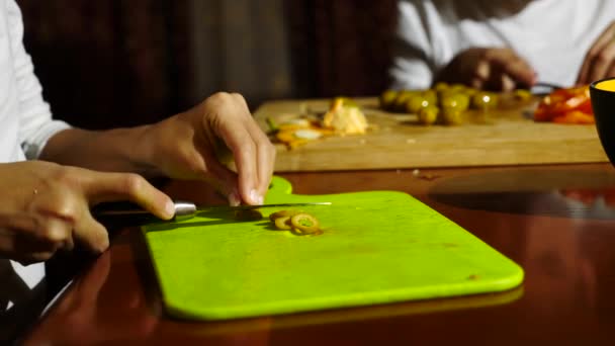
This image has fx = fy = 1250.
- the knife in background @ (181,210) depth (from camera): 104.4 cm
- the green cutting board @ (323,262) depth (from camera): 94.4 cm
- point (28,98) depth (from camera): 139.7 cm
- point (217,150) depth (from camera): 117.8 cm
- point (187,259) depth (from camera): 96.6 cm
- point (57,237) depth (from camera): 100.2 cm
